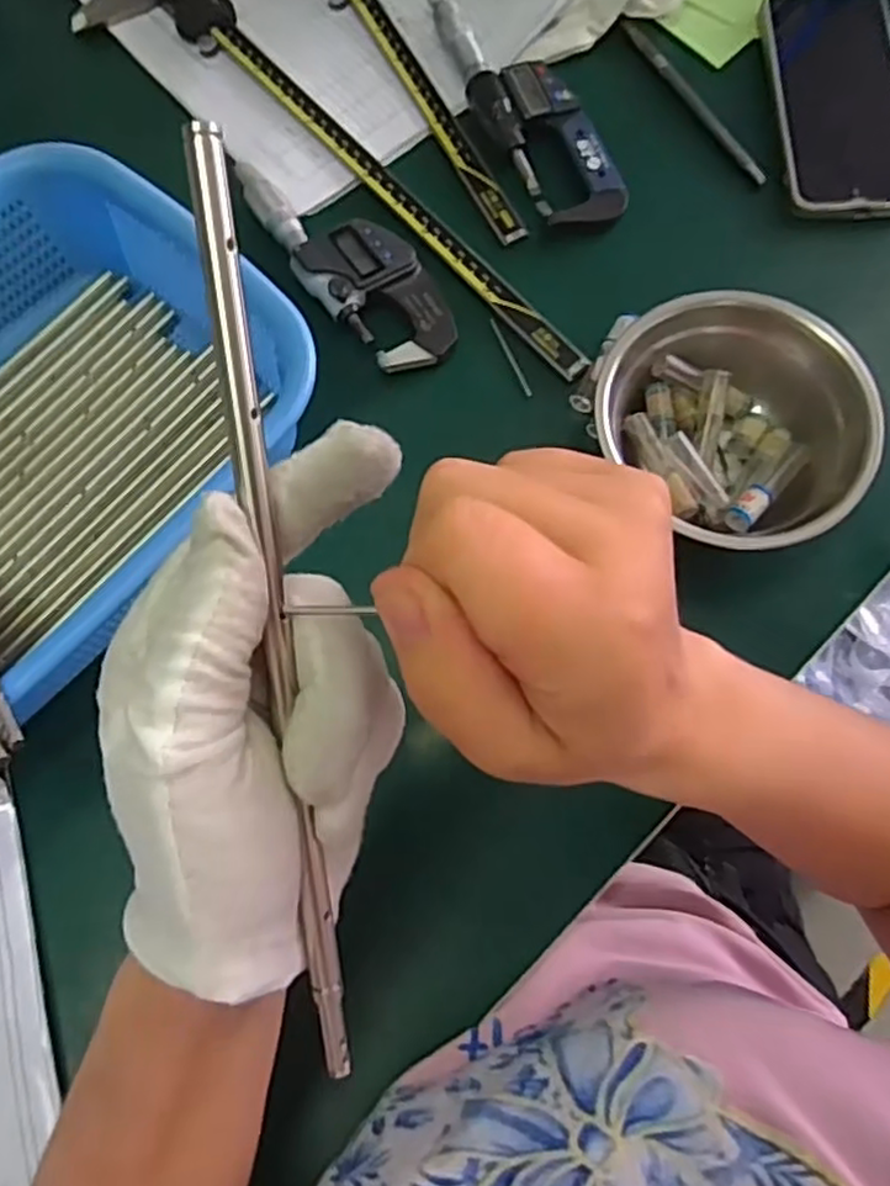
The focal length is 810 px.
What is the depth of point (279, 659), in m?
0.187
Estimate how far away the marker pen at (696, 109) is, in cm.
47.4
